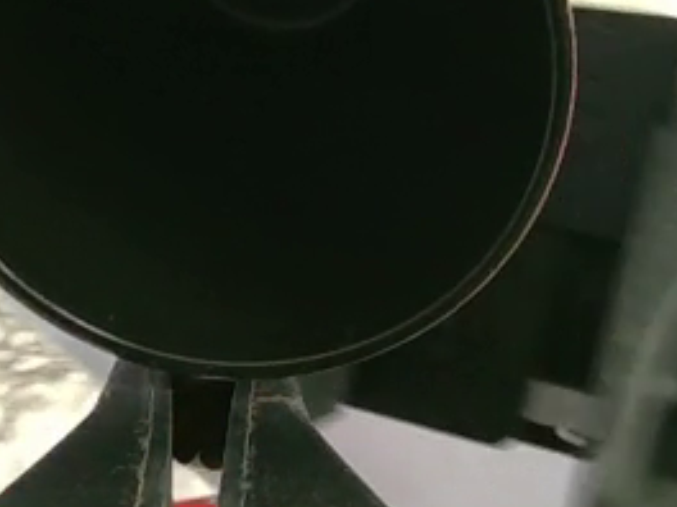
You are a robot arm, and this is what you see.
(1) Tell me the distance from the camera to the surface at [203, 321].
[a] 19.4 centimetres
[b] 11.8 centimetres
Solution: b
(2) Please tell me whether the surface at [670, 126] or the surface at [137, 451] is farther from the camera.
[a] the surface at [137, 451]
[b] the surface at [670, 126]
Solution: b
(3) What's the distance to the surface at [526, 157] from the camera position?
[a] 6.1 centimetres
[b] 10.9 centimetres
Solution: b
(4) What distance is the surface at [24, 492] from the camera at?
[a] 2.7 centimetres
[b] 4.8 centimetres
[c] 8.6 centimetres
[d] 15.5 centimetres
Solution: c
(5) Please tell me the depth of the surface at [6, 354] as seen from the camera.
[a] 29.7 centimetres
[b] 47.0 centimetres
[c] 74.2 centimetres
[d] 18.8 centimetres
Solution: c
